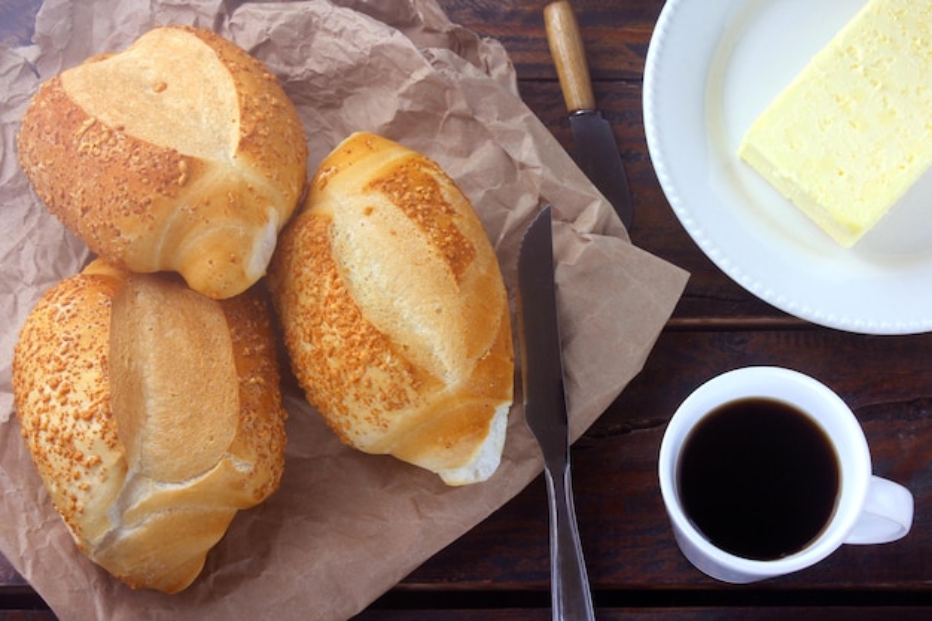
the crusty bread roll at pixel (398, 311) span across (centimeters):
8.1
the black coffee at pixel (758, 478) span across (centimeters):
6.1
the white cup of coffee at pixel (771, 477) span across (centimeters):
8.1
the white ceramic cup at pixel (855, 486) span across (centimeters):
7.5
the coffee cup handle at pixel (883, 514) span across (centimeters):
2.5
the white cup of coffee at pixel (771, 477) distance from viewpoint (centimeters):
52.6
